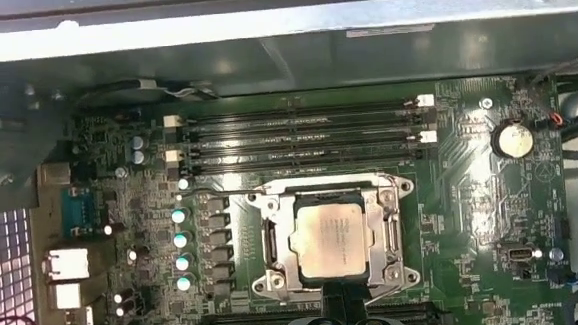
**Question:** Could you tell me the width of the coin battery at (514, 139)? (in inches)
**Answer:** roughly 0.9 in

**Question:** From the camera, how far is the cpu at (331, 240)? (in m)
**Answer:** roughly 0.237 m

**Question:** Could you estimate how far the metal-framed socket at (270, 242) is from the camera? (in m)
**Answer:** roughly 0.242 m

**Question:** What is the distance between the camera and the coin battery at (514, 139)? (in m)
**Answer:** roughly 0.235 m

